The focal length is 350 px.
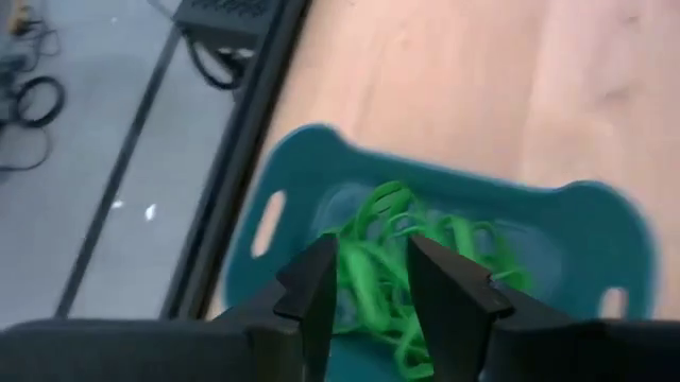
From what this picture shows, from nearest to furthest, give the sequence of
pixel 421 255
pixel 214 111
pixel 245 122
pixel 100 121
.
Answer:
pixel 421 255
pixel 245 122
pixel 214 111
pixel 100 121

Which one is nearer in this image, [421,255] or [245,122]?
[421,255]

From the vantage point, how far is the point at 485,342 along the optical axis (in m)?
0.062

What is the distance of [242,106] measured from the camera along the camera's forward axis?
0.216 meters

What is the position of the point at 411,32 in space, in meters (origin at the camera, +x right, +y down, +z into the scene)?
(0.045, -0.105, 0.222)

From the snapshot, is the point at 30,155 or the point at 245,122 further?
the point at 30,155

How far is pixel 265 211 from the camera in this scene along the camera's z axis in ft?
0.531

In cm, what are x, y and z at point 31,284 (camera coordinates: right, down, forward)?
(-122.4, 35.7, 133.9)

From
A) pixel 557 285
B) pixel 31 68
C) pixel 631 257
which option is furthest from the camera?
pixel 31 68

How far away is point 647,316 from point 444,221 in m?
0.081

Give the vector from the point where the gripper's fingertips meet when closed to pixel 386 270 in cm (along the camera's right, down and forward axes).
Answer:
(1.0, 1.7, 5.4)

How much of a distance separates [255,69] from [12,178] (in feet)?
6.262

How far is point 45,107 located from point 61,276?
816 mm

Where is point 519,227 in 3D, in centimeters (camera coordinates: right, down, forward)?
(8.8, 1.7, 17.2)

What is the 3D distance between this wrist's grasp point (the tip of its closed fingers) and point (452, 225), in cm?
7.1

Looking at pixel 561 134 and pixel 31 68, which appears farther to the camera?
pixel 31 68

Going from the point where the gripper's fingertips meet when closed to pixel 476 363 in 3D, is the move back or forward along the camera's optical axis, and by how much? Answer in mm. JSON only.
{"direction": "back", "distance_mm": 44}

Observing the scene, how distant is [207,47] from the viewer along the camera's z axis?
2.472 feet

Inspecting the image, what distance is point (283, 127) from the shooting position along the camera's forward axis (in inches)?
9.01

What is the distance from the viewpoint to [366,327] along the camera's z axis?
0.165m

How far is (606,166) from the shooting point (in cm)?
17.4

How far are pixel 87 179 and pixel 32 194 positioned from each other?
0.294 metres

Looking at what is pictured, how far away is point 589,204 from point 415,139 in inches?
3.78

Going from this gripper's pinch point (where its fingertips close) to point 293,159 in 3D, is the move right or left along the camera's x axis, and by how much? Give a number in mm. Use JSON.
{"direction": "left", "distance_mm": 34}

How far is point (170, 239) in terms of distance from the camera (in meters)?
1.227

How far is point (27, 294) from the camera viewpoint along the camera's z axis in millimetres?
1334

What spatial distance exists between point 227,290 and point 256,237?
33mm
